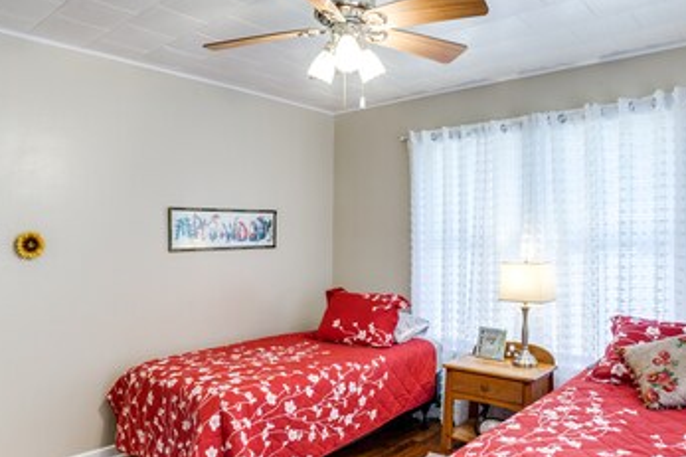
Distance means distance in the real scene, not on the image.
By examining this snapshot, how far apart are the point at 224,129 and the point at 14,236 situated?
1.60 meters

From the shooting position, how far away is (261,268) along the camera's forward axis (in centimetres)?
426

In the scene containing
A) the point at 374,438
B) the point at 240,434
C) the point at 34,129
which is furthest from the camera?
the point at 374,438

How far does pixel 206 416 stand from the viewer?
252 cm

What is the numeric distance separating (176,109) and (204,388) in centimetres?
196

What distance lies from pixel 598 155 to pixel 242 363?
2499 mm

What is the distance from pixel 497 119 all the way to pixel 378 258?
4.74 feet

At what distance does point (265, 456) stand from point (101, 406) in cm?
129

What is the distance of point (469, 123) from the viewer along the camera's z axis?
4038 millimetres

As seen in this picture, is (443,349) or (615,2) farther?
(443,349)

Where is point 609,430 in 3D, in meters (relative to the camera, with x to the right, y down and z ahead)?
(1.00, 0.76, 2.03)

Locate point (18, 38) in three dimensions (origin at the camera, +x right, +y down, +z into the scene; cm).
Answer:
(-178, -104, 299)

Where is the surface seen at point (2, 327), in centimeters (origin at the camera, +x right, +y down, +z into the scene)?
(-185, 54, 290)

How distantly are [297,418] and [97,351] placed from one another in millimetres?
1369

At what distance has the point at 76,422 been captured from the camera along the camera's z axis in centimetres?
317

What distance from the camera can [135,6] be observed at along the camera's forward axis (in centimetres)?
264

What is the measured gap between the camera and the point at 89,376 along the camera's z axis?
10.6 ft

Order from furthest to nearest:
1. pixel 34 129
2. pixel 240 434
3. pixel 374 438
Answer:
pixel 374 438, pixel 34 129, pixel 240 434

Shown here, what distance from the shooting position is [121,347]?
3381 mm

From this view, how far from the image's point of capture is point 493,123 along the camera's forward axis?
12.5ft

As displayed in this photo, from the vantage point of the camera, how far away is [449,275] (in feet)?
13.2

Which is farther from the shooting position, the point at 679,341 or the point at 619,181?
the point at 619,181

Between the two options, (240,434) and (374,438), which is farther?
(374,438)
